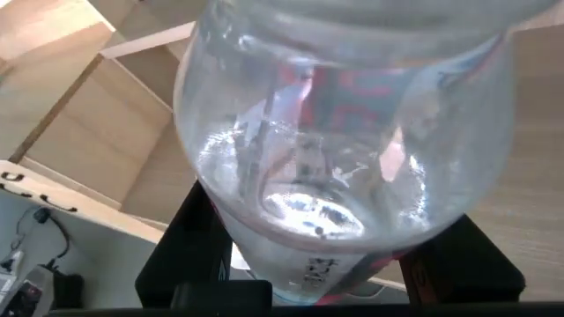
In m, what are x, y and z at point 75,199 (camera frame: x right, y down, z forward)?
(-0.538, 0.109, 0.746)

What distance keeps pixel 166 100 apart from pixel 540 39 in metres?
0.881

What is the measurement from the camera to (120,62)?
73.9cm

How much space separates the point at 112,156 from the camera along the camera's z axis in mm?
751

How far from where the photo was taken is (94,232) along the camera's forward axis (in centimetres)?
217.0

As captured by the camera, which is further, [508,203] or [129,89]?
[129,89]

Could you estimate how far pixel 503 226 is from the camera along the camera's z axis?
37.7 cm

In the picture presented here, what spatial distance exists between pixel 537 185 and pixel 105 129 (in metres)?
0.876

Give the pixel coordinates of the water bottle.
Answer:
(347,140)

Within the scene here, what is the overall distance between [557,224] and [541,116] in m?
0.177

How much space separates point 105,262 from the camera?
1931 mm

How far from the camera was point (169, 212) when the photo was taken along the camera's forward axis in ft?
2.220

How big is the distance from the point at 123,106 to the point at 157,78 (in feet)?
0.421

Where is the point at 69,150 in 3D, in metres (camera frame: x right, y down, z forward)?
(-0.495, -0.018, 0.666)

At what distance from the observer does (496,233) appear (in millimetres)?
375

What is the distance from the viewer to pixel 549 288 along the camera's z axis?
0.325 meters

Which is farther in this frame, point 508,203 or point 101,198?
point 101,198

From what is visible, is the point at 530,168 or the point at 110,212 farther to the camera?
the point at 110,212
